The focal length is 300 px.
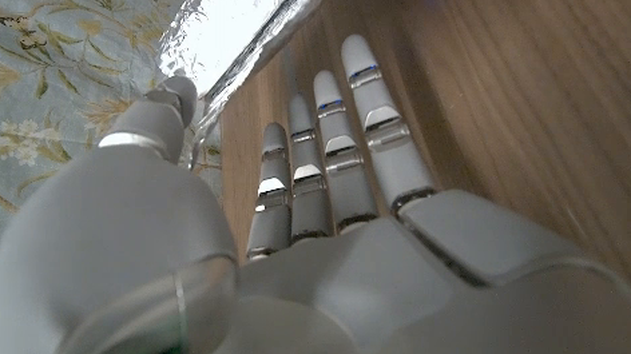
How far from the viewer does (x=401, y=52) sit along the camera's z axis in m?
0.261

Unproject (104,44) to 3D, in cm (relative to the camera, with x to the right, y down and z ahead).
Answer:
(-41.7, -24.2, 52.4)

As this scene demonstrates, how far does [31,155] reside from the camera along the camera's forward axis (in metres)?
0.366

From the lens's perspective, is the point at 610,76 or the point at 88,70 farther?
the point at 88,70

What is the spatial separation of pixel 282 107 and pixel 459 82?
9.23 inches

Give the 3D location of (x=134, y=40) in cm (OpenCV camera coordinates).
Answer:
(-38.1, -26.4, 56.5)

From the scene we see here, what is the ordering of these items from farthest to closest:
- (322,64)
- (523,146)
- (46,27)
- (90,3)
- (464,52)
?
1. (90,3)
2. (46,27)
3. (322,64)
4. (464,52)
5. (523,146)

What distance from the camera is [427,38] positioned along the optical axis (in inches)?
9.62

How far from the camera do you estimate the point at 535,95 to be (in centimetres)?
18.9

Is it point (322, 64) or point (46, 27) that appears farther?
point (46, 27)

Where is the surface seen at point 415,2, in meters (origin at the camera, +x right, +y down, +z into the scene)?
(0.078, -0.131, 0.255)

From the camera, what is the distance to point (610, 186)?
0.539 ft

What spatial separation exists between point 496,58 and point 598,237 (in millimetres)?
105

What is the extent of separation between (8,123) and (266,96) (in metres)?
0.380

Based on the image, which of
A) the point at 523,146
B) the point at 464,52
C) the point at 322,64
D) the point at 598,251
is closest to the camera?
the point at 598,251

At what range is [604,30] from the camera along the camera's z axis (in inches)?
6.70

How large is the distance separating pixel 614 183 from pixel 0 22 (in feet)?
2.543

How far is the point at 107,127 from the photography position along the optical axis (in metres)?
0.456

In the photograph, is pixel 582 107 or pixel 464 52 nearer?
pixel 582 107

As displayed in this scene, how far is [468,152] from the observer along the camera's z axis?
21.3 cm

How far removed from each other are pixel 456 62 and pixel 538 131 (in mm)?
68

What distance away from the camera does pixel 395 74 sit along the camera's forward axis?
0.264 meters

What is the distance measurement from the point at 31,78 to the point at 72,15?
0.566ft
